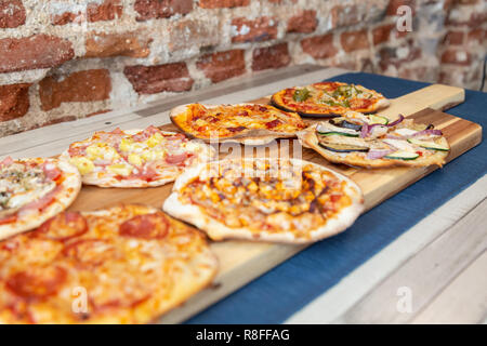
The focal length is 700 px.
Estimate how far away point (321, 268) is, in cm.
61.9
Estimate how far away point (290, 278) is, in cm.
61.1
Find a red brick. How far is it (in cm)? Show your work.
Position in the image: (75, 88)
Opposite edges: (39, 94), (110, 81)
Size in the image = √((110 - 39)² + (94 - 81)²) = 72 px
Real size ≈ 10.0 cm
Depth = focal length × real size / size in the image = 700 × 10.0 / 72 = 97.2 cm
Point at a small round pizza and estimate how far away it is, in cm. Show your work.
Position in the image: (265, 199)
Opposite edges: (170, 197), (363, 203)
Size in the image = √((363 - 170)² + (203 - 197)²) = 193 px
Real size ≈ 18.5 cm
Depth = focal length × real size / size in the image = 700 × 18.5 / 193 = 67.1 cm
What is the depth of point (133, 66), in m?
1.020
